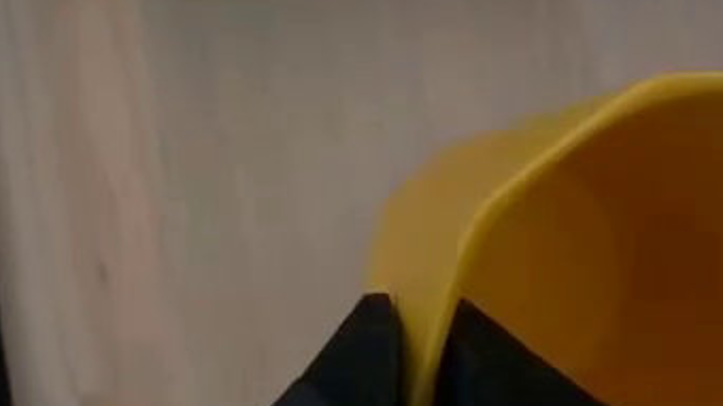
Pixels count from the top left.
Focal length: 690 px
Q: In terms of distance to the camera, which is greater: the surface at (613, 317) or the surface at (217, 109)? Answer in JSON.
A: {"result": "surface at (217, 109)"}
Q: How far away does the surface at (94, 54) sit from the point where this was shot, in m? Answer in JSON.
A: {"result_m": 0.402}
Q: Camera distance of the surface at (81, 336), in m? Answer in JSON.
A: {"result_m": 0.365}
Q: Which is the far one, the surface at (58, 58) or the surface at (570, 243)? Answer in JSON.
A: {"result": "surface at (58, 58)"}
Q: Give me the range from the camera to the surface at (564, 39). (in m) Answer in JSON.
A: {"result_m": 0.376}
